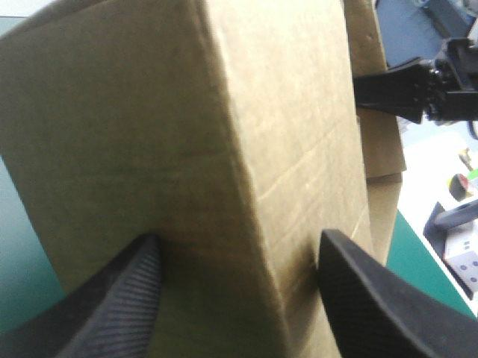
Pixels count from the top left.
Input: Determine how far the end effector tips are from the board at pixel (224,149).
Output: Looks like 4.5 centimetres.
